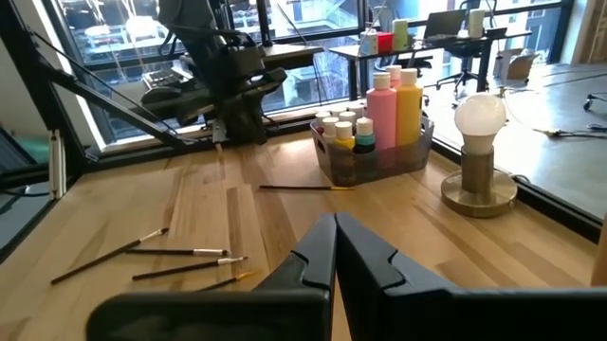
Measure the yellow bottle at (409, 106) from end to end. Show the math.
Physical span ≈ 12.3 cm
Opposite edges: (408, 69), (410, 143)
Apparent span = √((410 - 408)² + (143 - 69)²) = 74 px
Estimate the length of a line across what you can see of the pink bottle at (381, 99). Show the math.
Physical span ≈ 12.5 cm
Opposite edges: (381, 73), (381, 149)
Apparent span = 149 - 73 = 76 px
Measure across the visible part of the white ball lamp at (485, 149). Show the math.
Physical span ≈ 15.7 cm
Opposite edges: (473, 216), (496, 96)
Apparent span = √((496 - 473)² + (216 - 96)²) = 122 px
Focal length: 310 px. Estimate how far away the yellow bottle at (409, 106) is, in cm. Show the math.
Distance = focal length · physical span / apparent span = 310 · 12.3 / 74 = 51.5 cm
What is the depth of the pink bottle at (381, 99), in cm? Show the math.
Distance = focal length · physical span / apparent span = 310 · 12.5 / 76 = 51.0 cm
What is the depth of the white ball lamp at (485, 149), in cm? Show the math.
Distance = focal length · physical span / apparent span = 310 · 15.7 / 122 = 39.9 cm
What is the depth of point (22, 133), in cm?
282.3
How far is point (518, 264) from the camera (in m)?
0.334
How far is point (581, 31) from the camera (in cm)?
383.3
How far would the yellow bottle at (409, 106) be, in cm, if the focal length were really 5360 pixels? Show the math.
Distance = focal length · physical span / apparent span = 5360 · 12.3 / 74 = 890.9 cm
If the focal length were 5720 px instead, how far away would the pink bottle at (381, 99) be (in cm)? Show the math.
Distance = focal length · physical span / apparent span = 5720 · 12.5 / 76 = 940.8 cm
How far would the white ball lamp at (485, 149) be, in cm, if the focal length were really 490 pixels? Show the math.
Distance = focal length · physical span / apparent span = 490 · 15.7 / 122 = 63.1 cm
